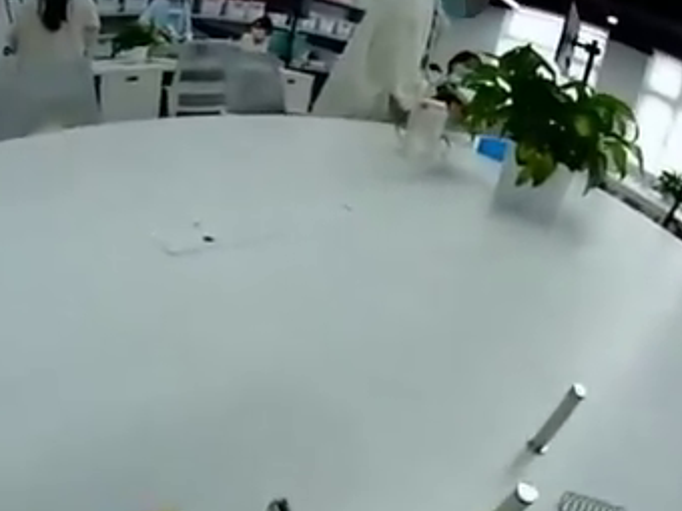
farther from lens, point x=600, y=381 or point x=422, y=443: point x=600, y=381
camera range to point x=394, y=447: 23.7 centimeters
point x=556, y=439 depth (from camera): 26.9 centimeters
